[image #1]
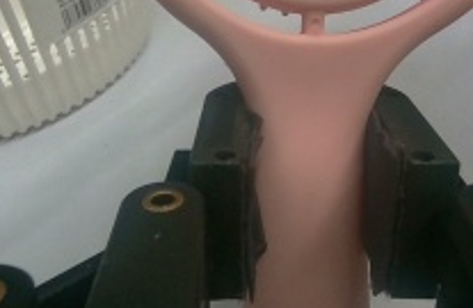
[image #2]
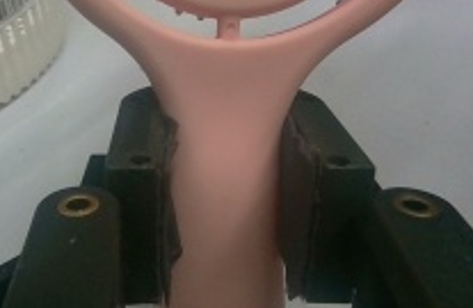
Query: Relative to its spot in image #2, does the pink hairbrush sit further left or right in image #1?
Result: right
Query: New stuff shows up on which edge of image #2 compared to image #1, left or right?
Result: right
